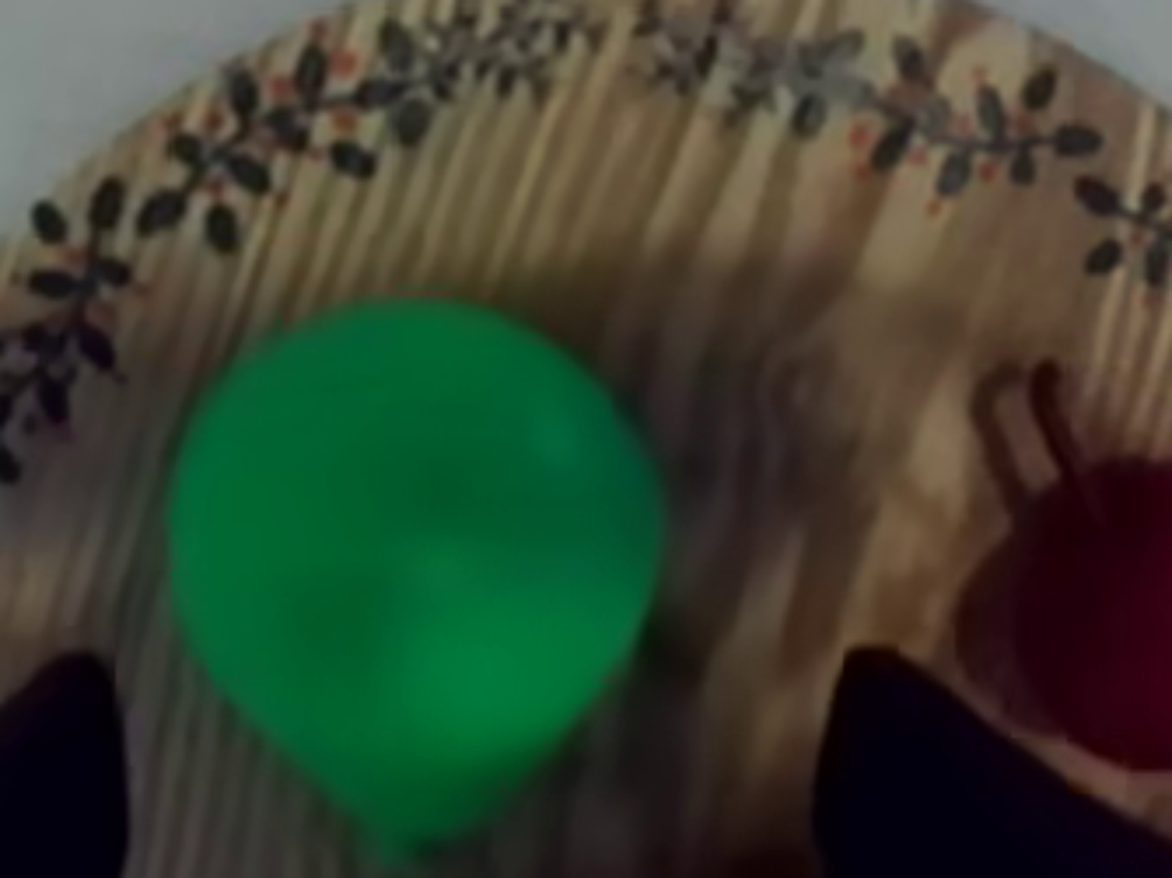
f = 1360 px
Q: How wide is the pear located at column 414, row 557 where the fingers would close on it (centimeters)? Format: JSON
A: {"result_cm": 6.9}
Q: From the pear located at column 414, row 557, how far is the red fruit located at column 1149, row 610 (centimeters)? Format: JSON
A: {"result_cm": 11.2}
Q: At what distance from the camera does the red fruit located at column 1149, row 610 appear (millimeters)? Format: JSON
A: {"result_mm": 185}
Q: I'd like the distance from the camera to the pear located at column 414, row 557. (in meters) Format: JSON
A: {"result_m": 0.171}
